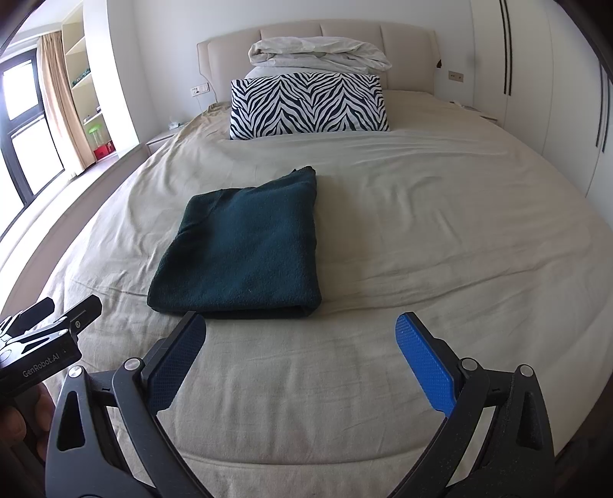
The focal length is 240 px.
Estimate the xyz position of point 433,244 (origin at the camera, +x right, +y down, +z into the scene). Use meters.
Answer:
(0.206, -0.003, 0.326)

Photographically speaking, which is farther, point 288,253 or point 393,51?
point 393,51

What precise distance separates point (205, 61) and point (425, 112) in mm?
1660

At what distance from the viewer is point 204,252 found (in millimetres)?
323

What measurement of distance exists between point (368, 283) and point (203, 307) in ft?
0.684

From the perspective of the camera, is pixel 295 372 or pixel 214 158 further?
pixel 214 158

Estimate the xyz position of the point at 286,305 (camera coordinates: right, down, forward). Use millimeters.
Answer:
(-14, 65, 255)

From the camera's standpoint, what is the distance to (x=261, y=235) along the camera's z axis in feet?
1.061

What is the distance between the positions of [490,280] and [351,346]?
0.750 ft

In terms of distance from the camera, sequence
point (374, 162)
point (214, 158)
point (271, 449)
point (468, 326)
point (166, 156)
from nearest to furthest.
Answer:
point (271, 449), point (468, 326), point (374, 162), point (214, 158), point (166, 156)

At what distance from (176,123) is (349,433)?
7.650 feet

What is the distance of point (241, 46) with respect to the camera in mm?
1273

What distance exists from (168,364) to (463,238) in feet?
1.344

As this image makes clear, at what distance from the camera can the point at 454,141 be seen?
0.610 m

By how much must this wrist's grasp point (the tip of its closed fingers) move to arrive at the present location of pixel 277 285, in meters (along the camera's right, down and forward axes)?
(-0.025, 0.008, 0.136)

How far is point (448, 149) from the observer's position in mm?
566

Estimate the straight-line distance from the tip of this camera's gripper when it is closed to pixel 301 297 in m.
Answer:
0.124

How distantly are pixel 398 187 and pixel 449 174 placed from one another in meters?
0.161

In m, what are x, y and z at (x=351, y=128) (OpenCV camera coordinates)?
(0.184, -0.415, 0.752)

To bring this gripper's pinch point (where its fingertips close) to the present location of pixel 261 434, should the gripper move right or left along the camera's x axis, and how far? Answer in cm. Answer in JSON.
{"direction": "left", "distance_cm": 3.8}

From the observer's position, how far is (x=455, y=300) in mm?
252

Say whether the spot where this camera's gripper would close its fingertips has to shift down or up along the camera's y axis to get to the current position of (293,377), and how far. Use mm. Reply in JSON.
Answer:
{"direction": "down", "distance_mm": 100}

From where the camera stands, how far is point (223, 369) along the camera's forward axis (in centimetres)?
23.0

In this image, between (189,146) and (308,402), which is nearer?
(308,402)

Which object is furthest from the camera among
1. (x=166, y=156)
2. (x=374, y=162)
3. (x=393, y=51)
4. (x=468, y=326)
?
(x=393, y=51)

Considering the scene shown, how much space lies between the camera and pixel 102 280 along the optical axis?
33.4 centimetres

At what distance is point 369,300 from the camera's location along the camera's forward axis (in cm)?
27.5
